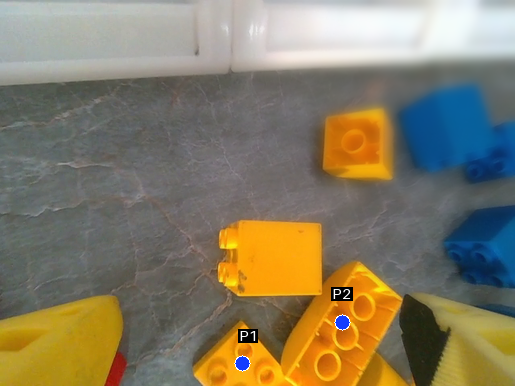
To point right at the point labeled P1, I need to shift 0.7 centimeters to the left and 6.3 centimeters down.
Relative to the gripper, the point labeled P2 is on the right.
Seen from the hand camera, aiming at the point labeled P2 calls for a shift down.
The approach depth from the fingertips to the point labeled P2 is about 4.0 centimeters.
